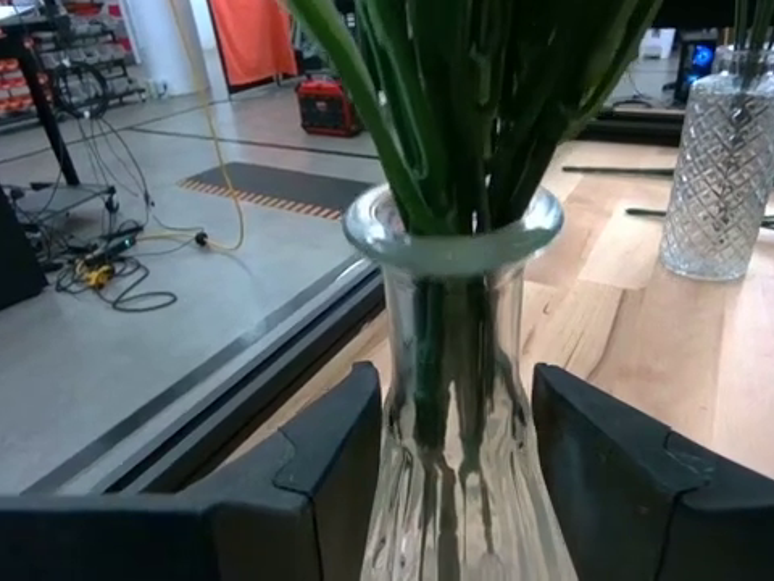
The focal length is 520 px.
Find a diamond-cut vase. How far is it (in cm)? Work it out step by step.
Position in the image: (740, 107)
Opposite edges: (694, 277), (755, 52)
Apparent size = √((755 - 694)² + (277 - 52)²) = 233 px
Actual size ≈ 13.0 cm
Distance from the camera = focal length × actual size / apparent size = 520 × 13.0 / 233 = 29.0 cm
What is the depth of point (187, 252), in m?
2.432
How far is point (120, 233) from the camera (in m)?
2.617
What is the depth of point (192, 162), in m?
3.632
